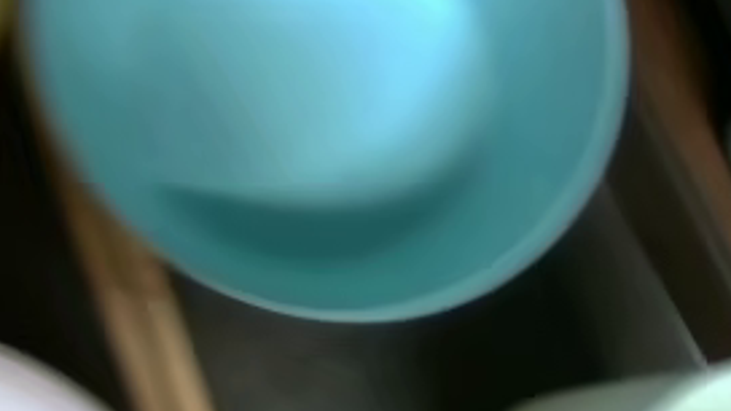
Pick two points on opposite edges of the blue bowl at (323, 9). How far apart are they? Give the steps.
Actual size ≈ 11.7 cm
Opposite edges: (33, 80), (624, 80)
Size in the image = 624 - 33 = 591 px
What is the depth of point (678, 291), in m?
0.24
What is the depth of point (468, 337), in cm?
22.6
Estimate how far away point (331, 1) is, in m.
0.22
